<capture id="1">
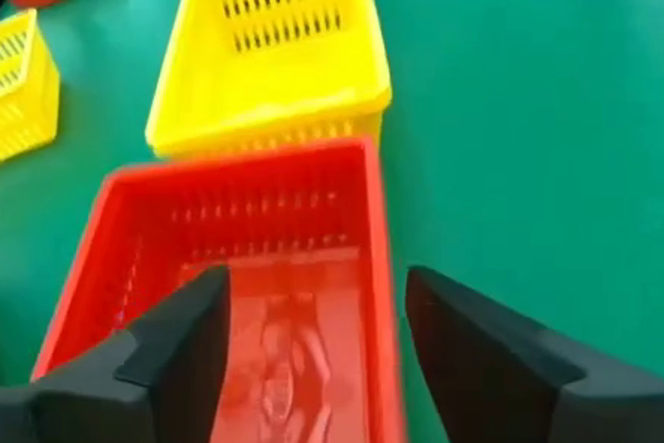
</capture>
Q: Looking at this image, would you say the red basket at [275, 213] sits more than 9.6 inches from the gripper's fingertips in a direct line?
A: No
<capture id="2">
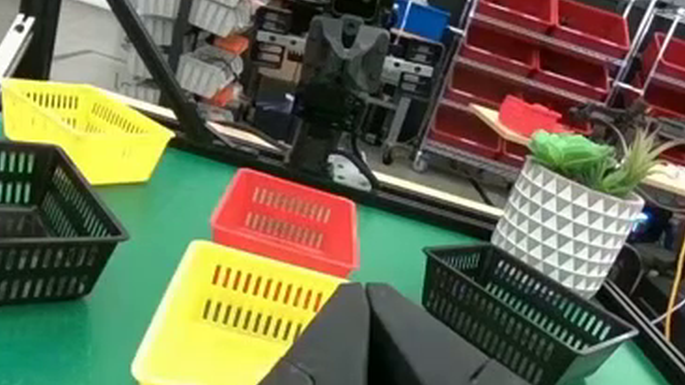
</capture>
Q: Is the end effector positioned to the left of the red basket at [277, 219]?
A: No
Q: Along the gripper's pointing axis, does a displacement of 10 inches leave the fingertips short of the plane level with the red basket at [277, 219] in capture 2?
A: Yes
